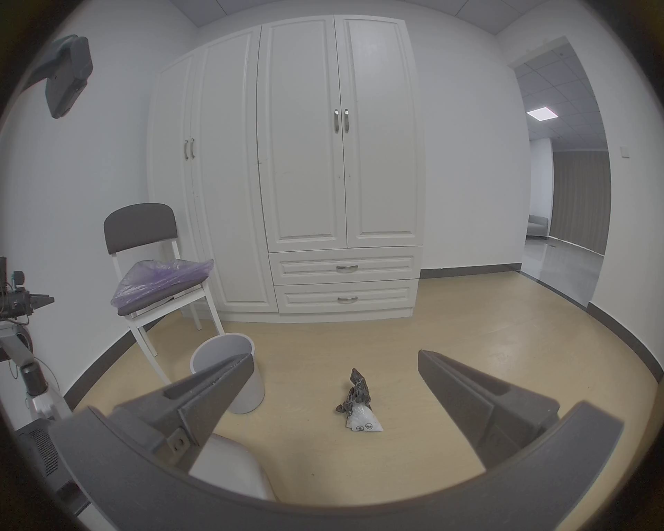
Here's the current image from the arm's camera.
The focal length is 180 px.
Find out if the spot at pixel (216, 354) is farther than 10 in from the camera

Yes.

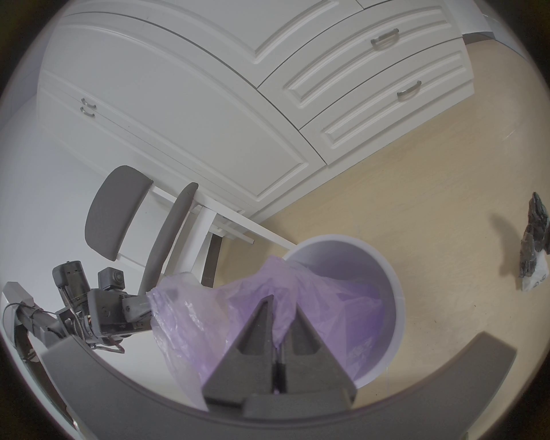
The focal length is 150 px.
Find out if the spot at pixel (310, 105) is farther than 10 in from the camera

Yes.

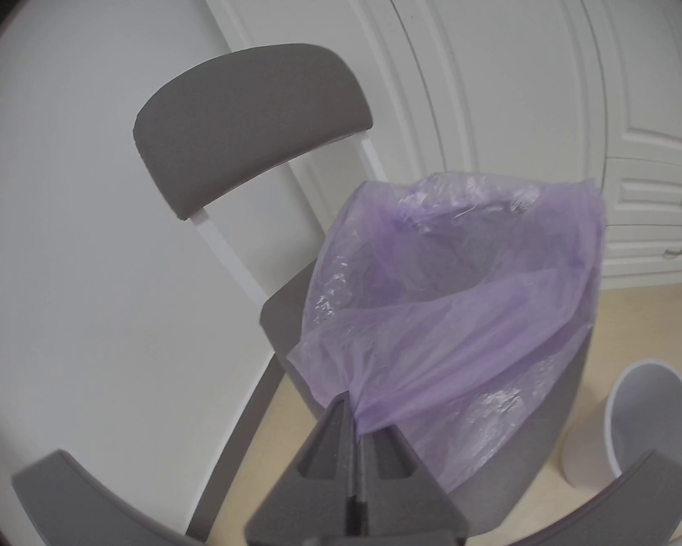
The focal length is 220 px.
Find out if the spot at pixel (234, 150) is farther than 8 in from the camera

Yes.

